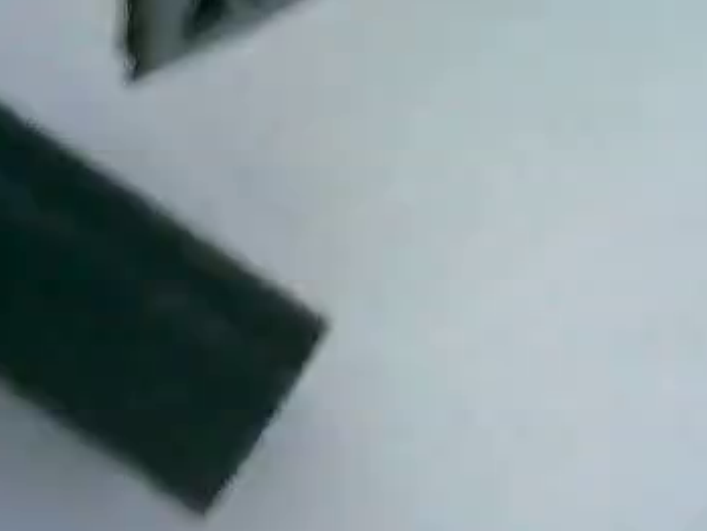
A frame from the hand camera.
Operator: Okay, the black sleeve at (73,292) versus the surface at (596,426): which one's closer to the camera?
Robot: The nearer one is the black sleeve at (73,292).
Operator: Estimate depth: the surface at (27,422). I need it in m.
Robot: Roughly 0.201 meters.
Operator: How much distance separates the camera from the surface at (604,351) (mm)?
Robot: 195 millimeters.
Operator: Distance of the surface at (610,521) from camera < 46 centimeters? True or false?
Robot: True.
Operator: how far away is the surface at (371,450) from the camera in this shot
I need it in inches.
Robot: It's about 7.8 inches away.
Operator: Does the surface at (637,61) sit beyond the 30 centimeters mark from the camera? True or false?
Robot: False.
